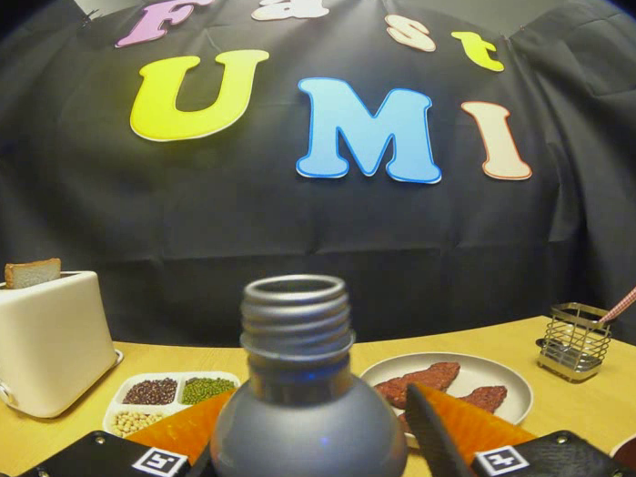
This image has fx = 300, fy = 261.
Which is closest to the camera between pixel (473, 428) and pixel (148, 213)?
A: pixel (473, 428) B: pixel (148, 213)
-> A
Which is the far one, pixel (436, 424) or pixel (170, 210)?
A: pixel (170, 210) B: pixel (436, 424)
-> A
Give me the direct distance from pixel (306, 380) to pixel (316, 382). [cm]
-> 0.3 cm
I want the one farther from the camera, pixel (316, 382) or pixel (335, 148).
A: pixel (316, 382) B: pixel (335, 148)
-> B
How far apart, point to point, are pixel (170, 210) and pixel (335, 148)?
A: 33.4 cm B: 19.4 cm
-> A
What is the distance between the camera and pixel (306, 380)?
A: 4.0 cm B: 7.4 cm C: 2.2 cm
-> B
